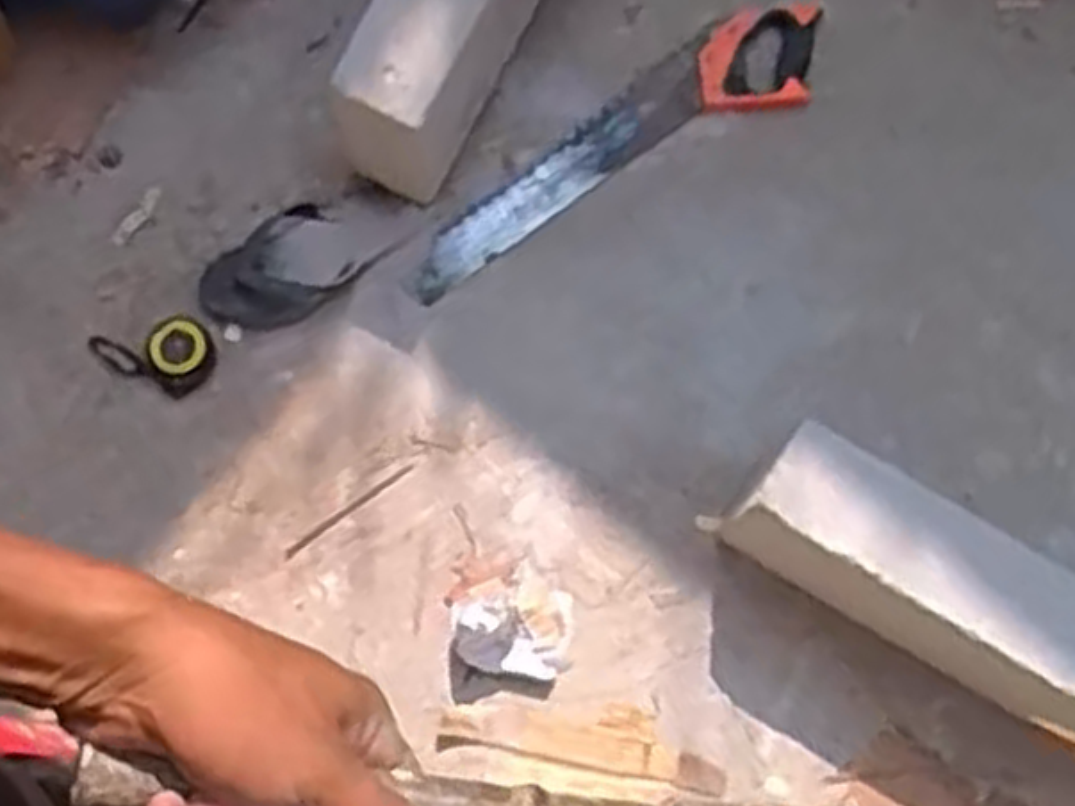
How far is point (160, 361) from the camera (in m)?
1.363
